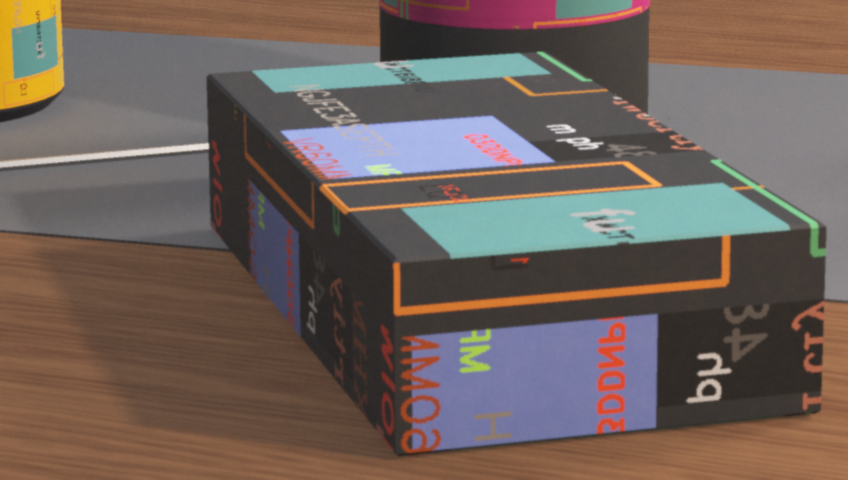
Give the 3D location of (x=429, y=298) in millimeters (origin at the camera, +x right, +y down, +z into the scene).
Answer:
(1, 11, 552)

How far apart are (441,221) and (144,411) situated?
74 mm

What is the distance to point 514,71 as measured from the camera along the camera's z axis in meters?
0.713

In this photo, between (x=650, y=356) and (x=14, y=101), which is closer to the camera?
(x=650, y=356)

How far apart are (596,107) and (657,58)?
258mm

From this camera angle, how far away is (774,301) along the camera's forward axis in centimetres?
57.2

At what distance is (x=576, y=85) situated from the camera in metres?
0.697

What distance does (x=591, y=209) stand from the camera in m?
0.582

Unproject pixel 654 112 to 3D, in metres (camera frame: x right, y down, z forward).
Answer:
(0.068, -0.038, 0.849)

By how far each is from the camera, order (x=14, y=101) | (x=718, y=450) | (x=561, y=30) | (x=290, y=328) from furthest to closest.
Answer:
(x=14, y=101) > (x=561, y=30) > (x=290, y=328) > (x=718, y=450)

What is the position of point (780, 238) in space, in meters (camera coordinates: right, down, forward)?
(0.071, 0.000, 0.569)

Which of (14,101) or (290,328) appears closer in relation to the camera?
(290,328)

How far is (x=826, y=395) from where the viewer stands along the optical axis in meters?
0.596

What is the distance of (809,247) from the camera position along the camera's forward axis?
571 mm

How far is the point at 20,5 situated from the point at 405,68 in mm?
165

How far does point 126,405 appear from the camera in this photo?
0.593 m

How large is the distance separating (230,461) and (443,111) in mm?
140

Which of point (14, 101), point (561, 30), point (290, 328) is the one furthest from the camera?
point (14, 101)

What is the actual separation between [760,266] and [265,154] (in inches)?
5.33

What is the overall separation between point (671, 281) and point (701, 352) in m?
0.017

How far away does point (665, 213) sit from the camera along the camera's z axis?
0.579 metres

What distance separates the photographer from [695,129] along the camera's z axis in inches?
32.55
